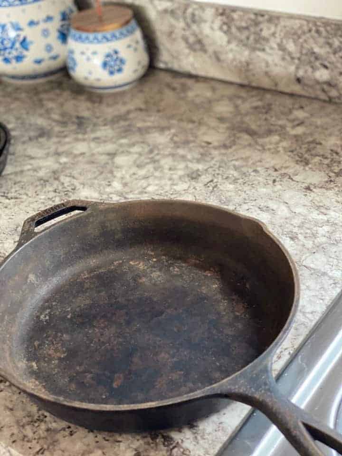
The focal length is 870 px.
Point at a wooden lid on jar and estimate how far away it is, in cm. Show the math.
Pixel: (103, 21)
Edges: (71, 23), (132, 14)
Size in the image = √((132 - 71)² + (23 - 14)²) = 62 px
Physical size ≈ 9.2 cm
Distance from the camera = focal length · physical size / size in the image = 870 · 9.2 / 62 = 129.1 cm
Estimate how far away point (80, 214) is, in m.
0.964
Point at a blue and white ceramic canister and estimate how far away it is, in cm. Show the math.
Pixel: (107, 51)
Edges: (71, 25), (140, 77)
Size in the image = √((140 - 71)² + (77 - 25)²) = 86 px
Physical size ≈ 12.7 cm
Distance from the camera = focal length · physical size / size in the image = 870 · 12.7 / 86 = 128.5 cm
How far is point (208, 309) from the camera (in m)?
0.909
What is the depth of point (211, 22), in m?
1.266
